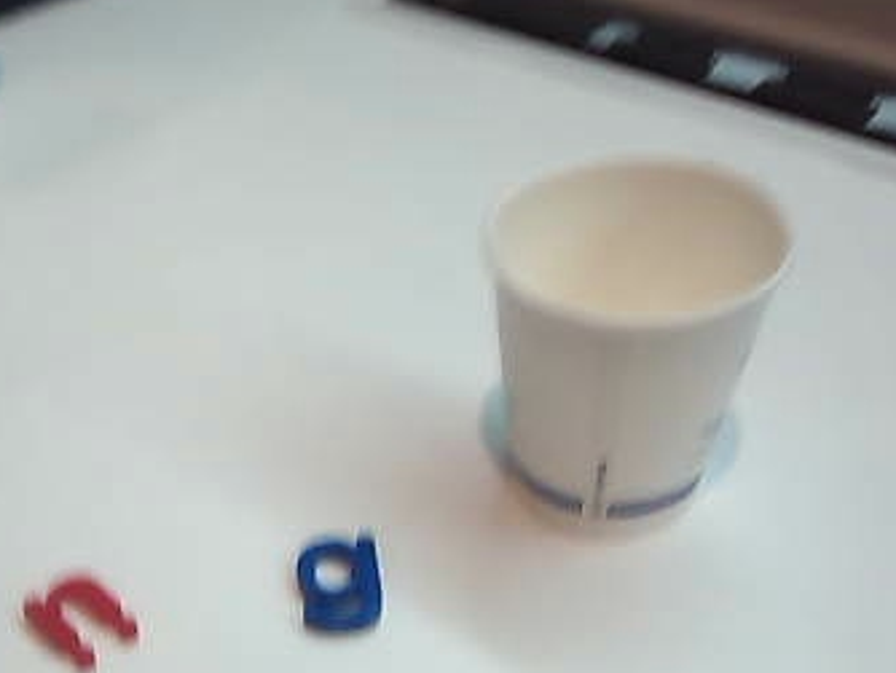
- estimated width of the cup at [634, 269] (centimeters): 5.9
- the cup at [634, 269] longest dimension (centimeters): 9.5
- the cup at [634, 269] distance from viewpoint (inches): 13.3
